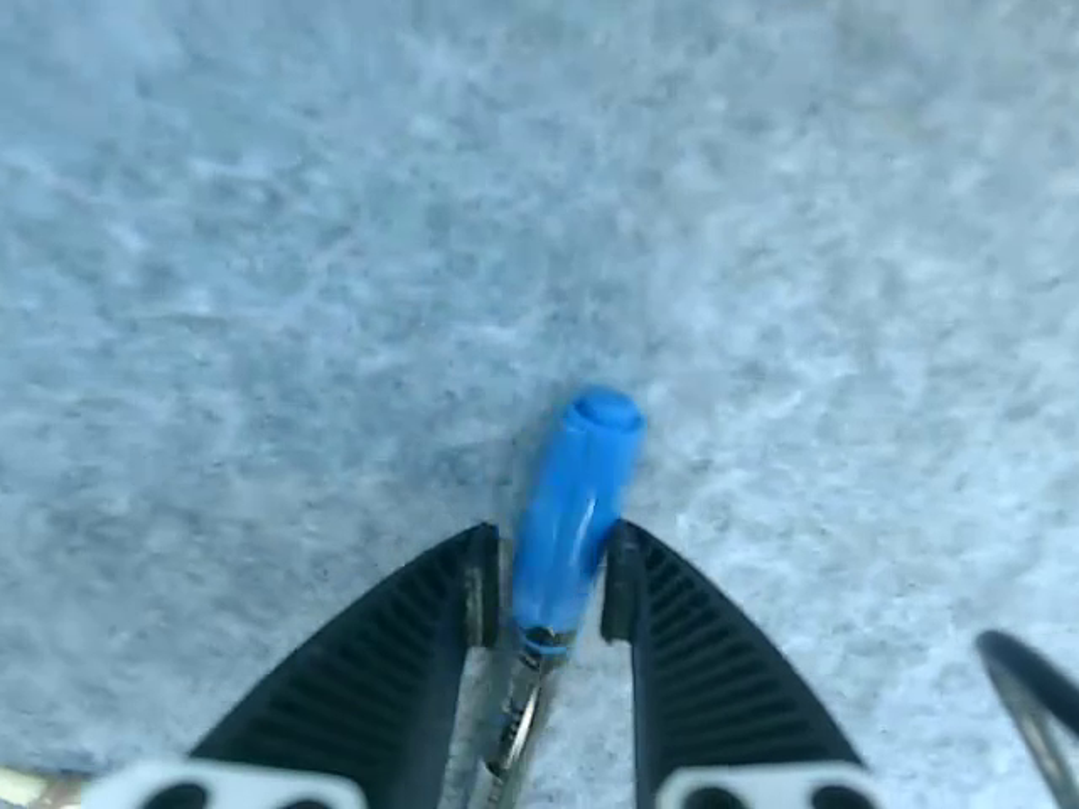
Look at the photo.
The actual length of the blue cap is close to 4 cm.
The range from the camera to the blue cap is 11 cm.
